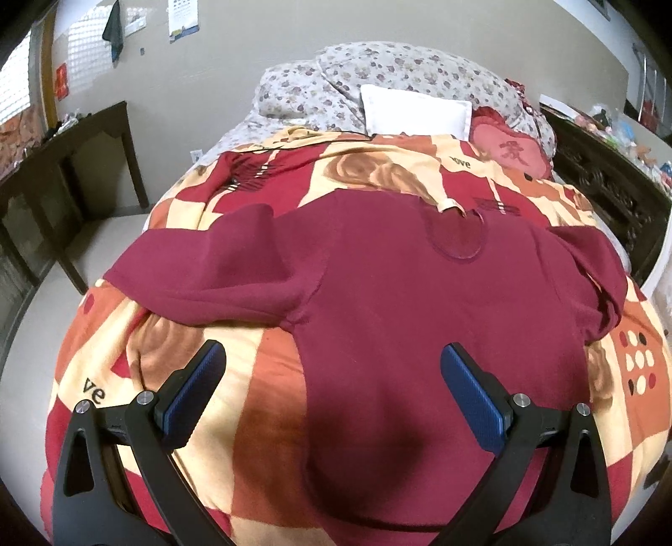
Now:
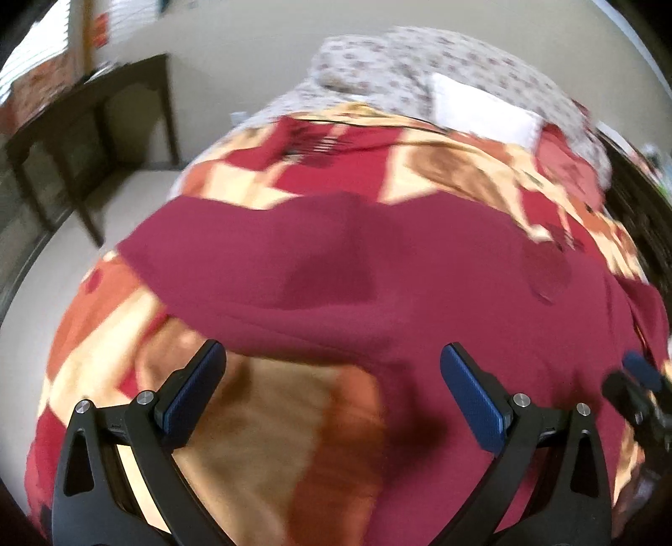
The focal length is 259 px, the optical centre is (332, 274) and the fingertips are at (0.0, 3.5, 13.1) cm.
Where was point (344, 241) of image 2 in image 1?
[255, 239]
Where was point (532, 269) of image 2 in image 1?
[437, 235]
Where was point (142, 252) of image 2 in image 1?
[124, 275]
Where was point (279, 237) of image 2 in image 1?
[212, 244]
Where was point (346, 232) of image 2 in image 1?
[257, 233]
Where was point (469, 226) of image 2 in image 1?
[366, 212]
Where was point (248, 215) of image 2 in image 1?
[197, 235]
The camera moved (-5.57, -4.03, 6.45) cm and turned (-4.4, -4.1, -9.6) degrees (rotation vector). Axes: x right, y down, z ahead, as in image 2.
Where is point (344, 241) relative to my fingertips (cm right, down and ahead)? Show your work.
Match in image 1: (255, 239)
Lens distortion: small
Without the rotation = (255, 239) rotated by (4.4, 4.1, 9.6) degrees = (282, 209)
Disparity in x = 282 - 344 = -62 px
Pixels from centre = 282 - 332 = -50 px
Depth = (focal length × move right - pixels from centre × move ahead) / disparity = (259 × (-5.57) - (-50) × 6.45) / (-62) = (-1442.63 - (-322.5)) / (-62) = -1120.13 / (-62) = 18.1 cm
Right of the camera = (x - centre x) × depth / focal length = (344 - 332) × 18.1 / 259 = 0.8 cm
Down from the camera = (y - centre y) × depth / focal length = (241 - 274) × 18.1 / 259 = -2.3 cm
From the fingertips = (right, down, depth) - fingertips = (0.8, -2.3, 18.1) - (0.0, 3.5, 13.1) = (0.8, -5.8, 5.0) cm
Would the fingertips close on that exact spot? no
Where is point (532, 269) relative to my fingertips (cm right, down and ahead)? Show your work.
Match in image 1: (437, 235)
Lens distortion: too large to triangulate
Depth by eye ≈ 21.6 cm
Right of the camera ≈ 21.4 cm
Down from the camera ≈ -0.6 cm
From the fingertips = (right, down, depth) - fingertips = (21.4, -0.6, 21.6) - (0.0, 3.5, 13.1) = (21.4, -4.1, 8.5) cm
Would the fingertips close on that exact spot? no
